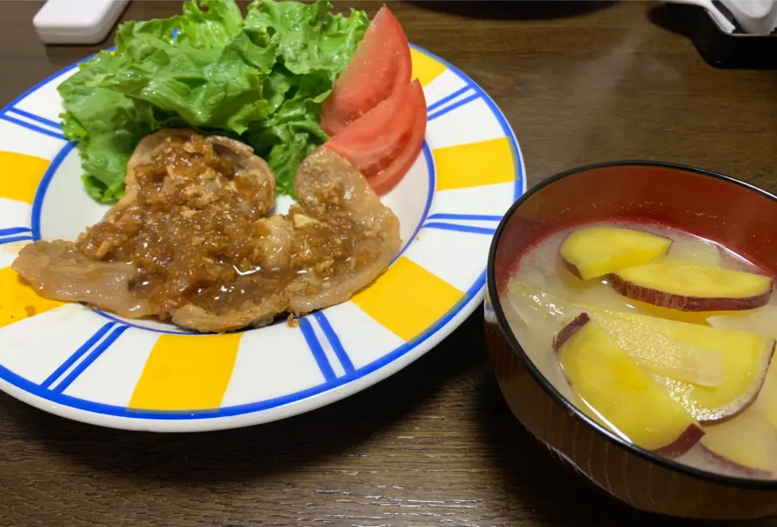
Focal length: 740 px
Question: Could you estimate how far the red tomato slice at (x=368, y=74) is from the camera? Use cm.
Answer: 31.5 cm

